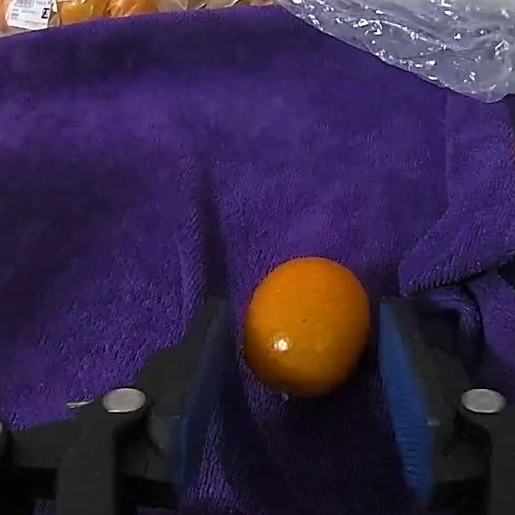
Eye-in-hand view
If a curtain were drawn across the photo starting from the left edge, would the purple cloth at 69,185 be hidden before the centre is?

yes

To set a sponge in the same half of the image as the part of the purple cloth at 69,185, should the robot put it in the left or right half?

left

